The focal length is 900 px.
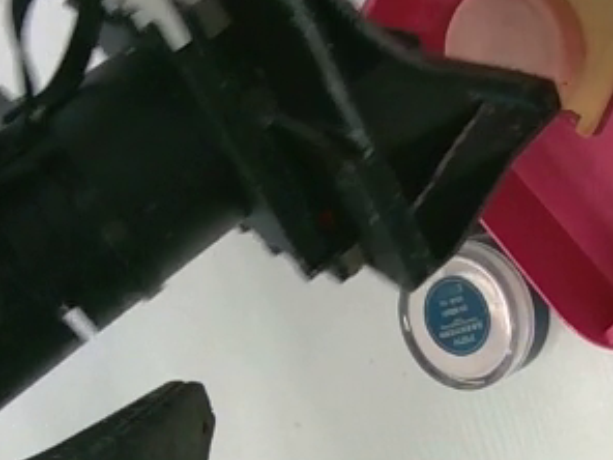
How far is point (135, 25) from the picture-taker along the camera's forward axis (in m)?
0.228

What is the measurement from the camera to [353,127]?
0.725 ft

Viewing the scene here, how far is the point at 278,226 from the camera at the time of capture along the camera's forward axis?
245 mm

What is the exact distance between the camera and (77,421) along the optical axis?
64.2cm

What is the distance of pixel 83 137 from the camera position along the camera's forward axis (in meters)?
0.229

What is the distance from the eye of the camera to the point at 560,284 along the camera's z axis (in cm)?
32.8

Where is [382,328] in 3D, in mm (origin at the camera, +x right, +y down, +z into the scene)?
(38, 49, 439)

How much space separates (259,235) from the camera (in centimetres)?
26.7

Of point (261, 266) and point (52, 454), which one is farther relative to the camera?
point (261, 266)

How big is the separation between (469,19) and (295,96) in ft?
0.464

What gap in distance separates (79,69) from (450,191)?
0.102 m

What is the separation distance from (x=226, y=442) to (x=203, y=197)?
326mm

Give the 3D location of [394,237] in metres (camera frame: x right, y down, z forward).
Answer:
(0.024, 0.002, 0.235)

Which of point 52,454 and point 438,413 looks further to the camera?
point 438,413

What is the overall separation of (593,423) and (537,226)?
0.090 m

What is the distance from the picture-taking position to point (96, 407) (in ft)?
2.048

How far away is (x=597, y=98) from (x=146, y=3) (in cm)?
18.1

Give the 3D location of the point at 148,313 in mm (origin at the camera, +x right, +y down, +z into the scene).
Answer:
(-94, 52, 569)

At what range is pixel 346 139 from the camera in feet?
0.731

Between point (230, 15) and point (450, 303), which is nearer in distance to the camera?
point (230, 15)

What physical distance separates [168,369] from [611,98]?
1.095 feet

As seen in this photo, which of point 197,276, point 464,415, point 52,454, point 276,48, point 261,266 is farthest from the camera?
point 197,276

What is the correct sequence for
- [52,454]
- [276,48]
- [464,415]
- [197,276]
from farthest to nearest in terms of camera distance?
1. [197,276]
2. [464,415]
3. [276,48]
4. [52,454]
